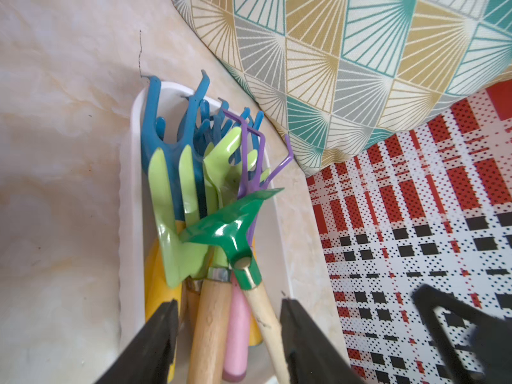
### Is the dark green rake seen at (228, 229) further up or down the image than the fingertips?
up

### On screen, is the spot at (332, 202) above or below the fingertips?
above

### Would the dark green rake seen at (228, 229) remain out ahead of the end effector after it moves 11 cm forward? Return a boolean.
false

